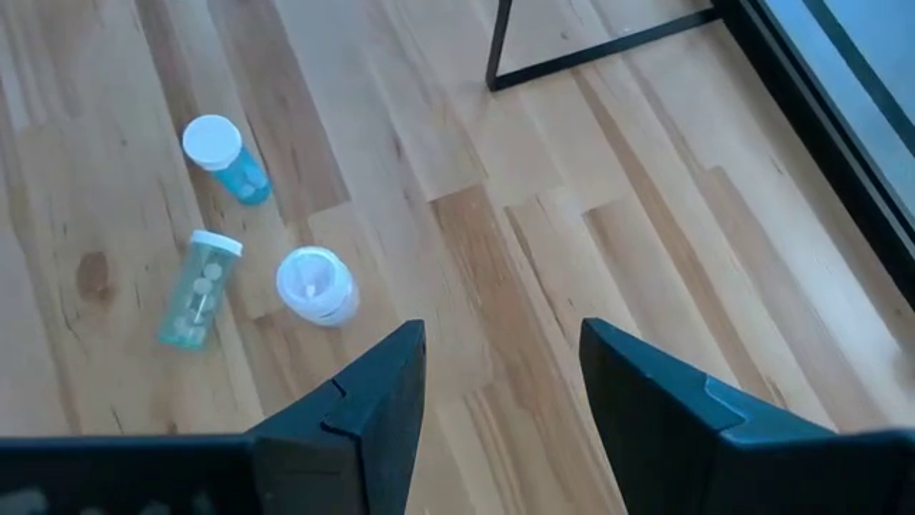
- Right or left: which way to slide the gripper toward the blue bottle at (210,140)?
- Left
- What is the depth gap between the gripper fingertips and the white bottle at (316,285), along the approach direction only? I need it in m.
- 0.104 m
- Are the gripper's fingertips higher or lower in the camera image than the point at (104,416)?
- Higher
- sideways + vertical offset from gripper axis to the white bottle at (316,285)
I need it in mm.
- Left 82 mm, down 33 mm
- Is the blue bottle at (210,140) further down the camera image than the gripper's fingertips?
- No
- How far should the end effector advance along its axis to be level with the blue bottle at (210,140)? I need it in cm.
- 14.0 cm
